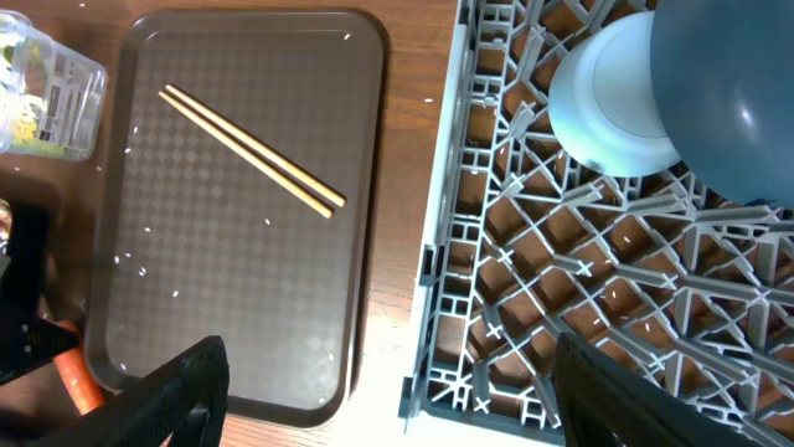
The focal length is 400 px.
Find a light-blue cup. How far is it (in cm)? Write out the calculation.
Location: (615, 106)
Edges: (595, 34), (622, 177)
Apparent size = sqrt((622 - 595)^2 + (177 - 34)^2) = 146 px
Real size: about 10.4 cm
Distance from the camera = focal length * real size / apparent size = 400 * 10.4 / 146 = 28.5 cm
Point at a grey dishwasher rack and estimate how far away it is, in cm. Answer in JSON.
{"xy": [498, 309], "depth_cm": 36.4}
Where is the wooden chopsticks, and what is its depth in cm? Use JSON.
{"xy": [247, 155], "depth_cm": 41.7}
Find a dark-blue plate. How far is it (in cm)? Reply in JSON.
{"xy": [733, 86], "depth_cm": 23.1}
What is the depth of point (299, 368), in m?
0.400
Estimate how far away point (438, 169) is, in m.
0.285
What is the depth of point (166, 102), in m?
0.439
